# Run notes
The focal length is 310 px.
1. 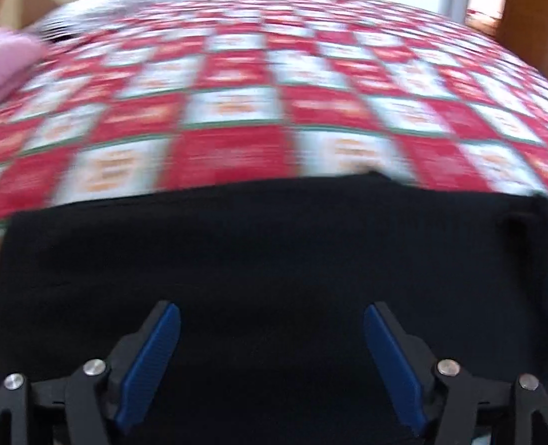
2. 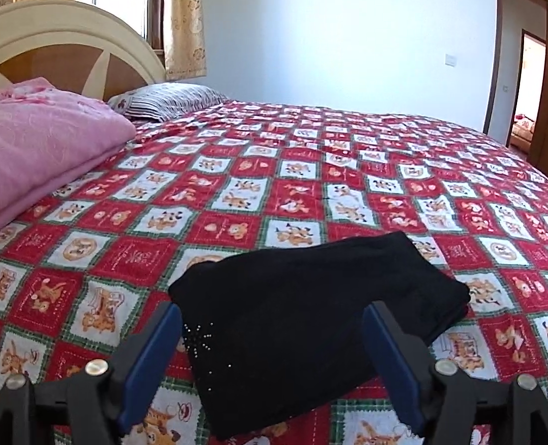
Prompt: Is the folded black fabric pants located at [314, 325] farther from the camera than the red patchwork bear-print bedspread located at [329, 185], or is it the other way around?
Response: The red patchwork bear-print bedspread, by depth.

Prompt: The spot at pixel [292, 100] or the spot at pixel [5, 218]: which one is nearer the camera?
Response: The spot at pixel [5, 218] is closest.

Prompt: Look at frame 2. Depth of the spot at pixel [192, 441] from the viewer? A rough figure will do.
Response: Estimated at 19 centimeters.

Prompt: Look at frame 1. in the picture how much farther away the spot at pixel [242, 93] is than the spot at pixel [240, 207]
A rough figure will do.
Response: Close to 14 centimeters.

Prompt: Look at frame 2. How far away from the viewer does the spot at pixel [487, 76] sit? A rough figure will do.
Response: Close to 189 centimeters.

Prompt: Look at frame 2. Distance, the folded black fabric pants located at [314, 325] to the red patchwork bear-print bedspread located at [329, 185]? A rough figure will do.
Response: Straight line: 37 centimeters.

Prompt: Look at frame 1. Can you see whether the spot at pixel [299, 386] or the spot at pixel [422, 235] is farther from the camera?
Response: The spot at pixel [422, 235] is the farther one.

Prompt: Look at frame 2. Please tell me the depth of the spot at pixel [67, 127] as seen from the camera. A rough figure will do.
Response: Its depth is about 52 centimeters.

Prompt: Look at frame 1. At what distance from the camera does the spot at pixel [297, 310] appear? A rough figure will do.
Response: Looks like 14 centimeters.

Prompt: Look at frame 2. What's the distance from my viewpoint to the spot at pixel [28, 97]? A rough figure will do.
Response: Looks like 50 centimeters.

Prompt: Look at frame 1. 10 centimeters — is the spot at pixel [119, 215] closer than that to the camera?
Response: no

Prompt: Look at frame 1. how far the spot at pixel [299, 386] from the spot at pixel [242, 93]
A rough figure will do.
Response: It comes to 28 centimeters.

